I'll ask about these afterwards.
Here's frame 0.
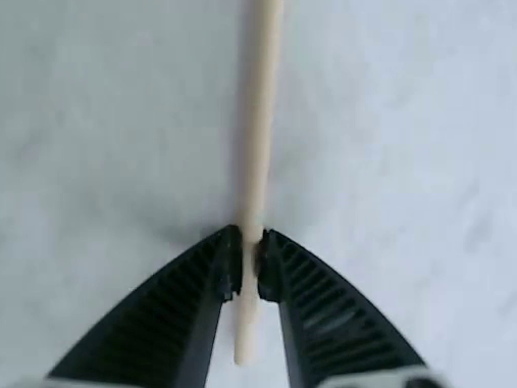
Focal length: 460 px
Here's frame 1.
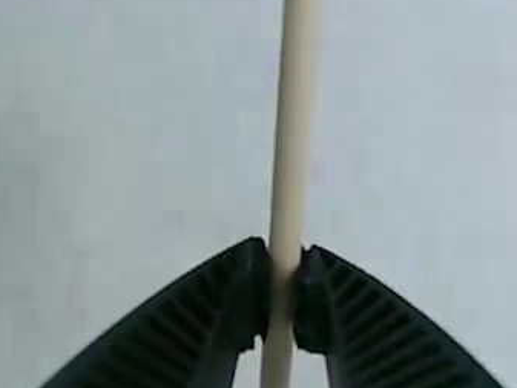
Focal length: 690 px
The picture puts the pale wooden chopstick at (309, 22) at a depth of 4.6 inches.
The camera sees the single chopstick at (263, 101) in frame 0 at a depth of 4.8 inches.
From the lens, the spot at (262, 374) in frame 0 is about 6.4 inches away.
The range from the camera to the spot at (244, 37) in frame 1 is 12.8 inches.
